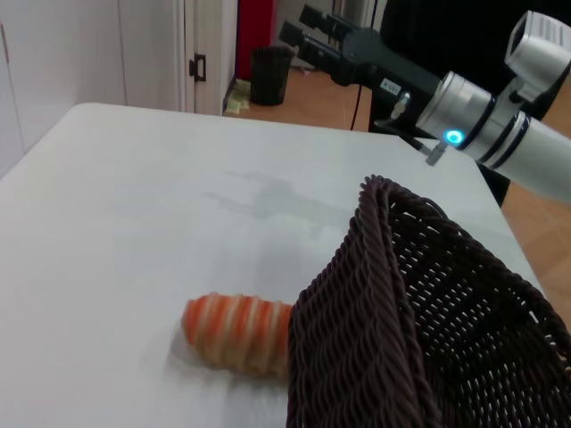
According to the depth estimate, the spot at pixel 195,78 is 2233 mm from the camera.
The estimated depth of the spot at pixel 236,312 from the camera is 486 mm.
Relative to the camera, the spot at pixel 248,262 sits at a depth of 619 mm.
